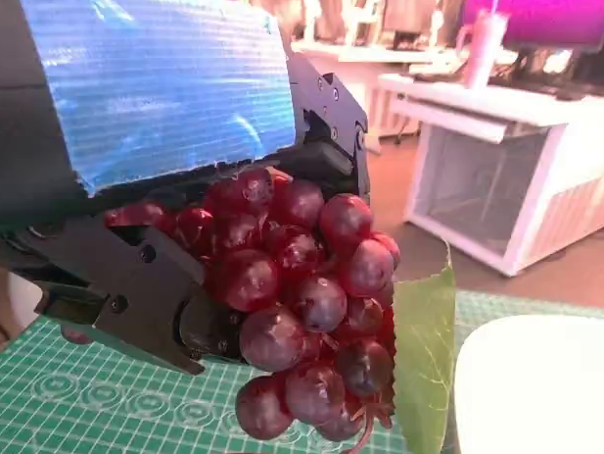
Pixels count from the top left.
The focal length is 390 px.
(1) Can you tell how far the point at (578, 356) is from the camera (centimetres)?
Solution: 26.9
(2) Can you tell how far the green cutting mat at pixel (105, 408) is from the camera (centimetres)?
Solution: 24.6
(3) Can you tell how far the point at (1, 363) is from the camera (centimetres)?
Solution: 27.1
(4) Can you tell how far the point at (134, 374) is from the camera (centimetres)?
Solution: 27.1
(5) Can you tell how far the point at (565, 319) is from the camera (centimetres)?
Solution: 26.6
